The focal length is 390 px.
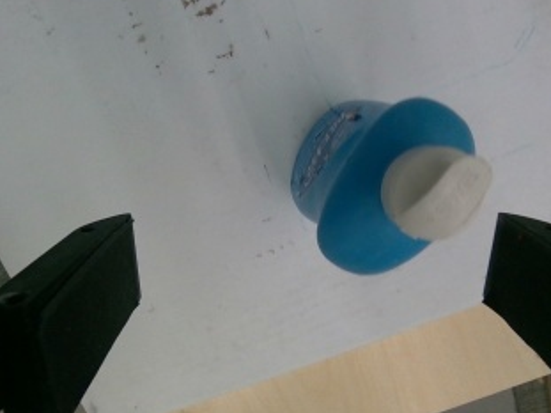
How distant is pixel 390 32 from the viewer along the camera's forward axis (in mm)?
298

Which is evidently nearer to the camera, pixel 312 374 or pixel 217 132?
pixel 217 132

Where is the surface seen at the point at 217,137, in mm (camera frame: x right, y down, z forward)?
(-47, -56, 310)

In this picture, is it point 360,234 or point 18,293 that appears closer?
point 18,293

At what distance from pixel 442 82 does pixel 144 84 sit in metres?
0.236

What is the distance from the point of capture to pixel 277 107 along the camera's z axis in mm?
307

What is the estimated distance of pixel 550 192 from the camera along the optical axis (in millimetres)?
329

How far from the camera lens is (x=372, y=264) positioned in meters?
0.174

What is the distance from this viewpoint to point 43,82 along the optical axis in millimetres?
296

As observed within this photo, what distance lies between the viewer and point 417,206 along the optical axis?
12.7 centimetres

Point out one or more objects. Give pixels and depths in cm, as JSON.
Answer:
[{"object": "blue bottle", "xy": [362, 208], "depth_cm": 15.6}]

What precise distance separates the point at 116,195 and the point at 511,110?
1.089 feet

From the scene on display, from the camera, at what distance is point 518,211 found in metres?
0.332

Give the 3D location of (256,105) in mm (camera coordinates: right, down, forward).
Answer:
(-15, -80, 306)

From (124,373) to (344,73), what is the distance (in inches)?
12.74

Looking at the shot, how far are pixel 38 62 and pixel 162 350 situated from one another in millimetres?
258

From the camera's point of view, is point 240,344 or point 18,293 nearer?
point 18,293

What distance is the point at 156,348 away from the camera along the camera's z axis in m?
0.346
